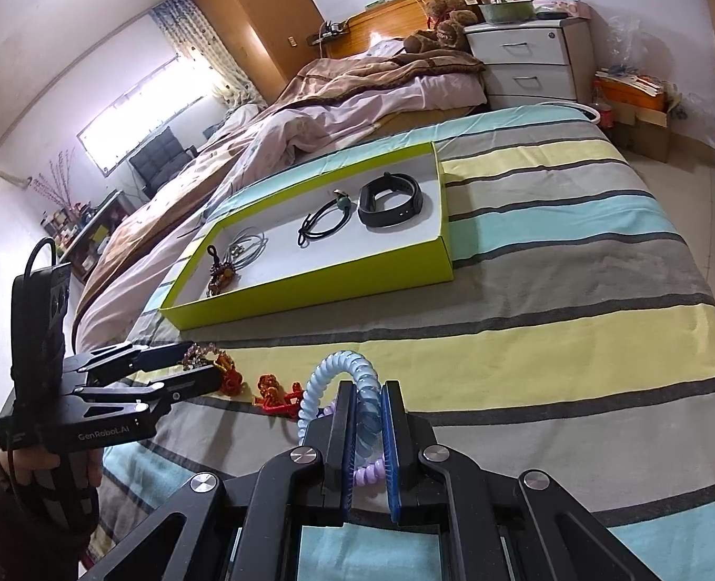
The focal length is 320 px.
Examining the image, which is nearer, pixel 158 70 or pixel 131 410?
pixel 131 410

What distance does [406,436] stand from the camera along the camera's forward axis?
80mm

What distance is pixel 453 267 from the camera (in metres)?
0.199

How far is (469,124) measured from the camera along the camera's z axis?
13.23 inches

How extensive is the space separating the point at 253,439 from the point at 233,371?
54 mm

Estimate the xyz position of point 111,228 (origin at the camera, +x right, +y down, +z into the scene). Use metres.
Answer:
(-2.045, -0.548, 2.088)

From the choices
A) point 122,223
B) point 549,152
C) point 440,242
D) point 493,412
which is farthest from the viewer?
point 122,223

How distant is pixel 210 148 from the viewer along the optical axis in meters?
1.824

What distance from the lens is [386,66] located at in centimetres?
112.2

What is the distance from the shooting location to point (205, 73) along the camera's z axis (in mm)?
2177

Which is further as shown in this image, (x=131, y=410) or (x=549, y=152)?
(x=549, y=152)

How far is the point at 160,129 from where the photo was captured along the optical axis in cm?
222.0

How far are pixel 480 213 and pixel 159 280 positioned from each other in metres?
0.735

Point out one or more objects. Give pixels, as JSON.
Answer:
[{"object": "blue coil band", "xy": [352, 378]}]

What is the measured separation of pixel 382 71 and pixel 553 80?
2.258 ft

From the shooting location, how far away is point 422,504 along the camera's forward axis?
0.058m

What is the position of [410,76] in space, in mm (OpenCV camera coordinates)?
(182, -768, 961)

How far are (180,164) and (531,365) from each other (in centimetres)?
282.5
